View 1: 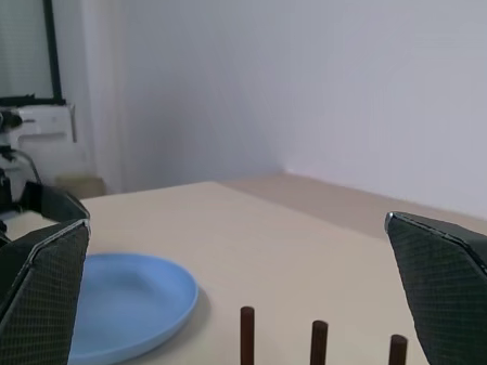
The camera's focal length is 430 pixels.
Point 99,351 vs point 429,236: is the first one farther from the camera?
yes

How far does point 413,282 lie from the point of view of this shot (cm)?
around 9.5 centimetres

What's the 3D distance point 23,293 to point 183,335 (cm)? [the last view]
around 31.2 centimetres

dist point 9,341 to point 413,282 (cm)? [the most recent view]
around 8.0 centimetres

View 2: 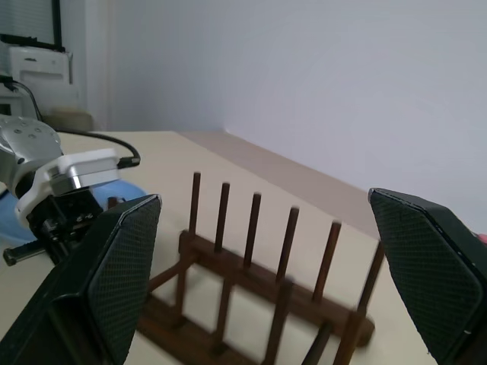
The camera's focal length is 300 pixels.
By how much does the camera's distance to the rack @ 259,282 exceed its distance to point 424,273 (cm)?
around 17.4 centimetres

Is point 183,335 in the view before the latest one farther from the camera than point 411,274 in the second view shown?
yes

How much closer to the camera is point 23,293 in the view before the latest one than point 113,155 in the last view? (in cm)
18.6 centimetres

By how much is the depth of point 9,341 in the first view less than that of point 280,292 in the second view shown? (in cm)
15.8 centimetres

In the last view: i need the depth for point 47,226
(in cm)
around 23.3 centimetres

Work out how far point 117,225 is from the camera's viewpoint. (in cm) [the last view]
around 7.2 centimetres

